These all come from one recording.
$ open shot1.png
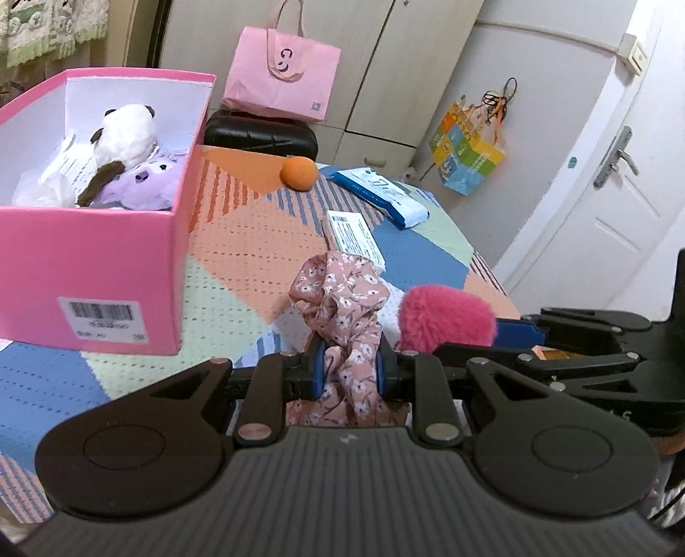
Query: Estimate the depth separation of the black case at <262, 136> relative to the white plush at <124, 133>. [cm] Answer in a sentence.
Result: The depth gap between the white plush at <124, 133> and the farther black case at <262, 136> is 59.1 centimetres.
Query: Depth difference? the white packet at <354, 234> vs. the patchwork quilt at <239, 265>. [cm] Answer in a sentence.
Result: Relative to the camera, the white packet at <354, 234> is deeper than the patchwork quilt at <239, 265> by 5.3 centimetres.
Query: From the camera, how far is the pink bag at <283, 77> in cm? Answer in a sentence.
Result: The depth of the pink bag at <283, 77> is 80.4 centimetres.
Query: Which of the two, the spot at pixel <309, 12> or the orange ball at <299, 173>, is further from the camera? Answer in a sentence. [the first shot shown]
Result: Of the spot at pixel <309, 12> and the orange ball at <299, 173>, the one farther from the camera is the spot at pixel <309, 12>.
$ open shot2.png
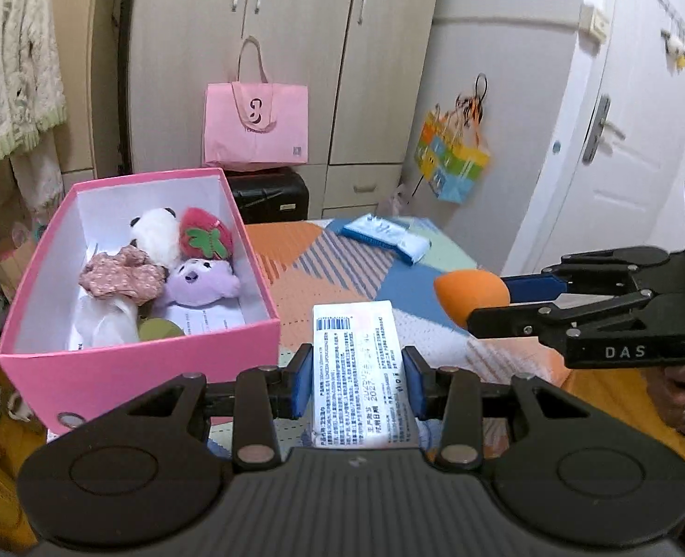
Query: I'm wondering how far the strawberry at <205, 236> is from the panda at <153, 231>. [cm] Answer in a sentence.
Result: The panda at <153, 231> and the strawberry at <205, 236> are 7.0 centimetres apart.
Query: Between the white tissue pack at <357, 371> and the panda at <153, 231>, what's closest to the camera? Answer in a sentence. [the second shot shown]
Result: Between the white tissue pack at <357, 371> and the panda at <153, 231>, the one closer to the camera is the white tissue pack.
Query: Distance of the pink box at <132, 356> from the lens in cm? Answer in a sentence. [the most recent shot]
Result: Looking through the camera, the pink box at <132, 356> is about 17.3 centimetres away.
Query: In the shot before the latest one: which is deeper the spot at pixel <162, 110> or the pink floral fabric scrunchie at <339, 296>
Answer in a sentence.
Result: Checking the spot at pixel <162, 110> against the pink floral fabric scrunchie at <339, 296>, the farther from the camera turns out to be the spot at pixel <162, 110>.
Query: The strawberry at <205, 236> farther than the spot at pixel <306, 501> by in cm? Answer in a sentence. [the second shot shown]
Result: Depth-wise, the strawberry at <205, 236> exceeds the spot at pixel <306, 501> by 29.2 centimetres.
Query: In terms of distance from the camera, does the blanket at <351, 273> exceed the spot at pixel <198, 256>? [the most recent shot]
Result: Yes
